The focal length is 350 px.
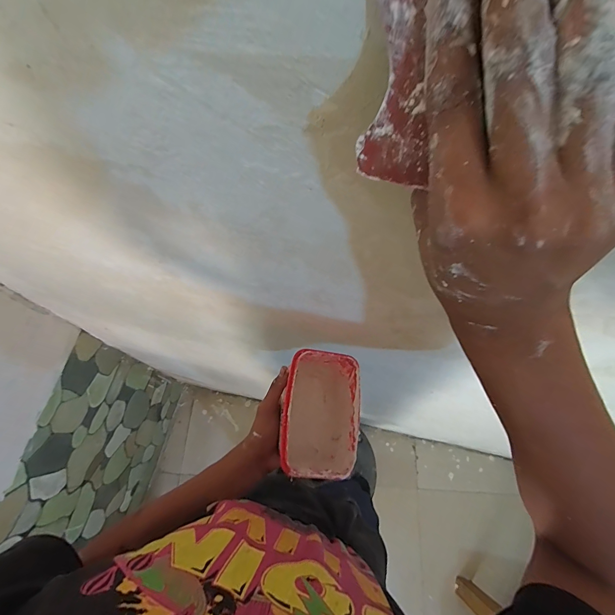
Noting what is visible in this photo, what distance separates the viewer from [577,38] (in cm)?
10.7

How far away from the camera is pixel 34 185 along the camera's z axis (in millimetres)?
340

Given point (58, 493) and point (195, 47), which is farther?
point (58, 493)

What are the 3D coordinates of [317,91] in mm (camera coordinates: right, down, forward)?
(5, -117, 186)

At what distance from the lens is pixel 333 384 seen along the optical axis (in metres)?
0.533

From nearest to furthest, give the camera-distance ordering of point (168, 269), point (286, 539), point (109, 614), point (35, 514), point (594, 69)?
point (594, 69) → point (109, 614) → point (286, 539) → point (168, 269) → point (35, 514)

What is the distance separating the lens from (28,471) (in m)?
0.907

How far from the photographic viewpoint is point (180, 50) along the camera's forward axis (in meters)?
0.180

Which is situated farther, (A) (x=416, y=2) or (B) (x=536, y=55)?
(A) (x=416, y=2)

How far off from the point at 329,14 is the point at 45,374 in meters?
1.061

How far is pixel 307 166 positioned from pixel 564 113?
0.153m

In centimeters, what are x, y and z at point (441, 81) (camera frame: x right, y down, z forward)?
(5.2, -8.8, 13.4)

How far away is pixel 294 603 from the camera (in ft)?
0.833

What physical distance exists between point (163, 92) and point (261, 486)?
575 millimetres

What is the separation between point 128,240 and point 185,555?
331 millimetres

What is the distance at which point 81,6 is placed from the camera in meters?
0.173

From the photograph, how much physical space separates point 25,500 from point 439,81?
1280 millimetres

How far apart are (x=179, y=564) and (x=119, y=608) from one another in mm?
51

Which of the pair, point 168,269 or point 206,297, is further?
point 206,297

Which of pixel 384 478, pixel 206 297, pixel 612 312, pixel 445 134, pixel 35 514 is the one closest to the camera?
pixel 445 134

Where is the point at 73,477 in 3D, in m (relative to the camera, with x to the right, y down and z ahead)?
(-0.749, 0.546, 1.105)

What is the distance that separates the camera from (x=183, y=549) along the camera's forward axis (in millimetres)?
288

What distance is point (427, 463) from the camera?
1810mm
